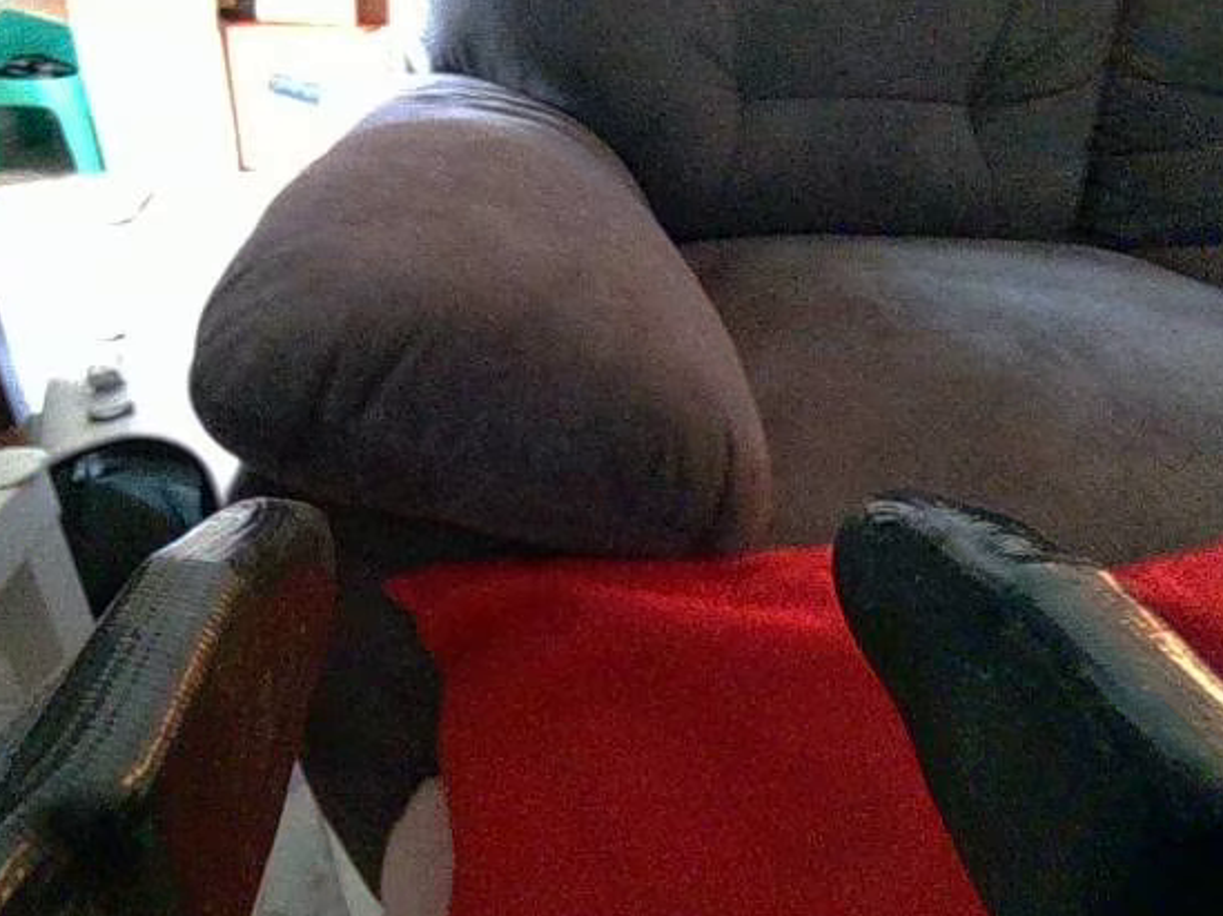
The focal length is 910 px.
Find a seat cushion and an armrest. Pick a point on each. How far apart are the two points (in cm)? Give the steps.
Seat cushion: pixel (1050, 384), depth ≈ 53.4 cm
Armrest: pixel (462, 333), depth ≈ 34.4 cm
Difference across the image ≈ 33.6 cm
Depth difference = 53.4 − 34.4 = 19.0 cm
Distance = √(difference across the image² + depth difference²) = √(33.6² + 19.0²) = 38.6 cm
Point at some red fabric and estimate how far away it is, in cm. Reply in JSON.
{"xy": [693, 816], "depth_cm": 34.6}
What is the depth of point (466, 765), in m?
0.394
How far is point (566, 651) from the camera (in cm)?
36.9
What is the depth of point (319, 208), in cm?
40.2
